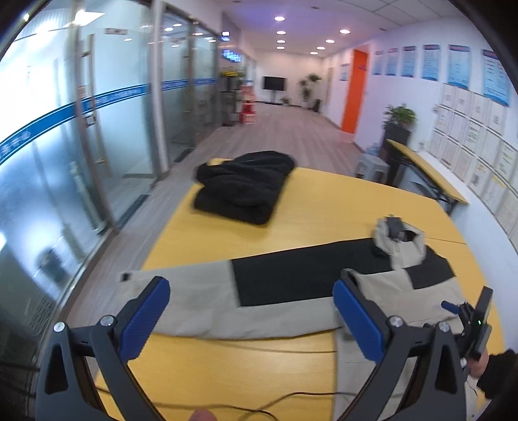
Query: Is the measured width of the black garment located at (242,189) below 50 centimetres? True or false?
Result: True
Query: Looking at the picture, would you say the black garment located at (242,189) is left or right of the grey garment located at (405,253)?
Result: Left
Query: To place the black garment located at (242,189) at the grey garment located at (405,253), would a person move it down or up in the picture?
Result: Down
